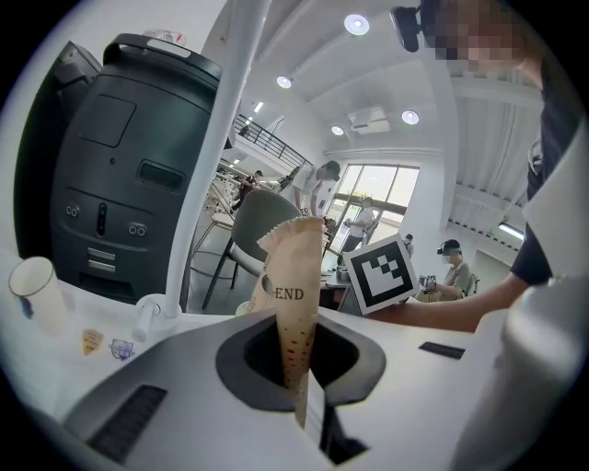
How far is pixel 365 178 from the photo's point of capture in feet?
17.19

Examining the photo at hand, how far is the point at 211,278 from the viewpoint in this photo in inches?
41.79

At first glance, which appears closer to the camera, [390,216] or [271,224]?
[271,224]

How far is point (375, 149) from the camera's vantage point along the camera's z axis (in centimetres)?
432.3

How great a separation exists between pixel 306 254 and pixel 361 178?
6615 millimetres

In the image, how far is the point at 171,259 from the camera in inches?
3.82

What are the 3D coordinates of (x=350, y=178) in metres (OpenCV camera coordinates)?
(2.581, -2.728, 5.837)

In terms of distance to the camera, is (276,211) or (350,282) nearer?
(350,282)

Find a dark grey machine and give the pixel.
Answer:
(120, 184)

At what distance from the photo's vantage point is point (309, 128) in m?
5.11

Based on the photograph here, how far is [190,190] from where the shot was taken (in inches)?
3.46

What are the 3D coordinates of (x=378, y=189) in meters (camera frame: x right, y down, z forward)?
(3.278, -1.873, 4.734)

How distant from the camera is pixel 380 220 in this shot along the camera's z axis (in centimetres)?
454.1

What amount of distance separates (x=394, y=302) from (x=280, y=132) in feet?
21.15

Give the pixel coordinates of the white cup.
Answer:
[37,292]

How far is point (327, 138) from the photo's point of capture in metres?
5.66

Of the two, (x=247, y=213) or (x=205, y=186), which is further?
(x=247, y=213)

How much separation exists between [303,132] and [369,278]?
6765 mm

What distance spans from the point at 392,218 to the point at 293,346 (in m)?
5.38
